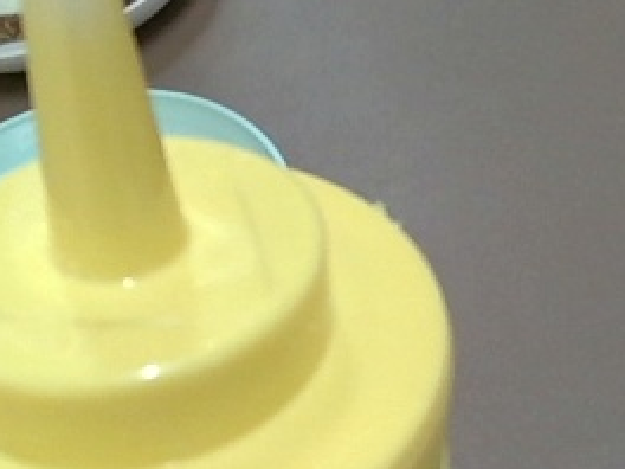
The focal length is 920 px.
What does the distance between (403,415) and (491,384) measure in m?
0.264

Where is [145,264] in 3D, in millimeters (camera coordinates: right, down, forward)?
(-14, 3, 77)

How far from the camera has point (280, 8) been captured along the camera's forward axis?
49.6 cm

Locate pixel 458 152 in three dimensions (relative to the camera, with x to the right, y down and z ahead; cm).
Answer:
(6.4, -3.5, 40.7)

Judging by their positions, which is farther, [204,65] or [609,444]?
[204,65]

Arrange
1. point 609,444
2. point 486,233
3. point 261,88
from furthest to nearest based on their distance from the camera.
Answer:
point 261,88, point 486,233, point 609,444

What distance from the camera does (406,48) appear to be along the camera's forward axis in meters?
0.458

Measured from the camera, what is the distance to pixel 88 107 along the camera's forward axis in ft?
0.242

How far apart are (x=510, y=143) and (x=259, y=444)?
1.143ft

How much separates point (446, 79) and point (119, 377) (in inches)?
15.20

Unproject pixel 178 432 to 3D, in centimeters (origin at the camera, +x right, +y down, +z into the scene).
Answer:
(-1.0, 1.5, 7.0)

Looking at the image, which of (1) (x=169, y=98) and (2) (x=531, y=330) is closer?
(2) (x=531, y=330)

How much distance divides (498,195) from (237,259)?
320 mm

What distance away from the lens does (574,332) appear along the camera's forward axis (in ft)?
1.107

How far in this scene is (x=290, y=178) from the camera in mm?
87

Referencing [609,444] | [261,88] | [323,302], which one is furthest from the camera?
[261,88]

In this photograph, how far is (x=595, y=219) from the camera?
37.0 cm

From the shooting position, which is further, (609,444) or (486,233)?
(486,233)

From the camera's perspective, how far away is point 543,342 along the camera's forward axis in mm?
338

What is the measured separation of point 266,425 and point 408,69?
388 millimetres

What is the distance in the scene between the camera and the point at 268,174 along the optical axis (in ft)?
0.286

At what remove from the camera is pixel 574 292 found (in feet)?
1.145

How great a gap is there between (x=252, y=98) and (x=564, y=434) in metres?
0.228
